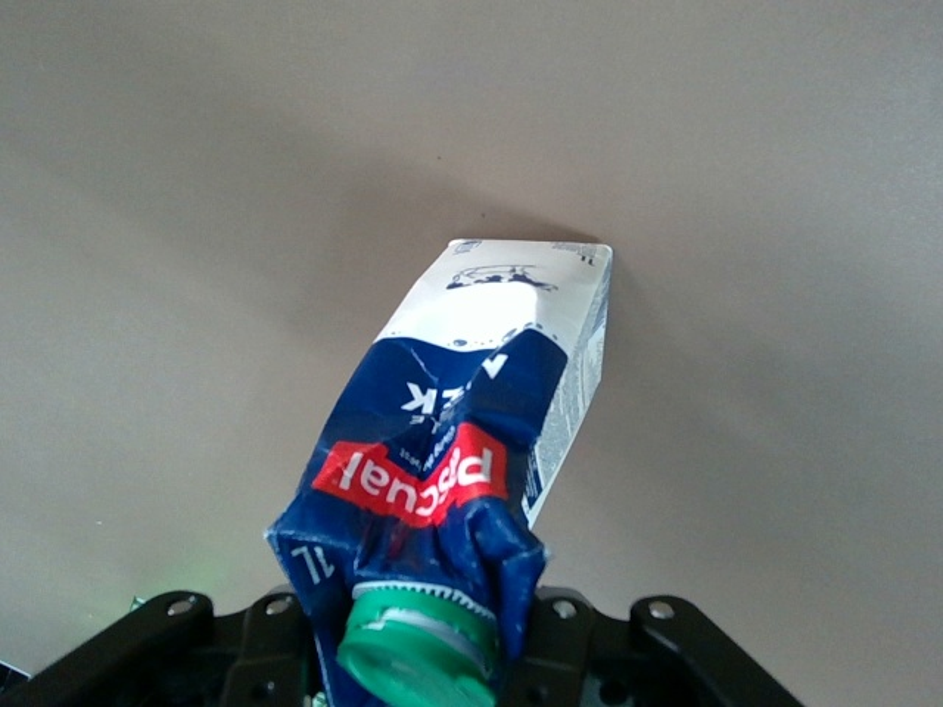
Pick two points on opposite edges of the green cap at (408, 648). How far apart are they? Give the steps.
Actual span ≈ 2.8 cm
Edges: (341, 644), (497, 654)
Span in pixels = √((497 − 341)² + (654 − 644)²) = 156 px
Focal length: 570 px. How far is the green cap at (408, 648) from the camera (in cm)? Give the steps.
Distance from the camera = focal length × actual span / span in pixels = 570 × 2.8 / 156 = 10.2 cm
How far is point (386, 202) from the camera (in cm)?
26.1
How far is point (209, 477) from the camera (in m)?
0.386
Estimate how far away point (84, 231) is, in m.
0.303
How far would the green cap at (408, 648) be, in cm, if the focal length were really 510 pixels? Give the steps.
Distance from the camera = focal length × actual span / span in pixels = 510 × 2.8 / 156 = 9.2 cm
